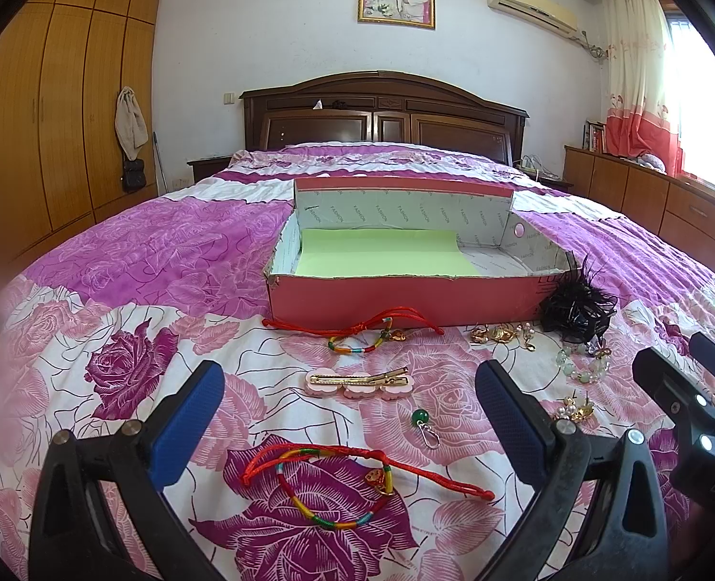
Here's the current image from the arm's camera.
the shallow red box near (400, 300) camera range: 20.1 centimetres.
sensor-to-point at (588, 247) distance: 39.5 centimetres.
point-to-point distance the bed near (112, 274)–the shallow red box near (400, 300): 31.3 centimetres.
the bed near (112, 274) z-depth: 25.1 centimetres.
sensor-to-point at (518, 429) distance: 7.0 centimetres.
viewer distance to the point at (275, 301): 20.2 centimetres.
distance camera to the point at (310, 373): 17.4 centimetres.
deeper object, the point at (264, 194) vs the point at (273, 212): The point at (264, 194).
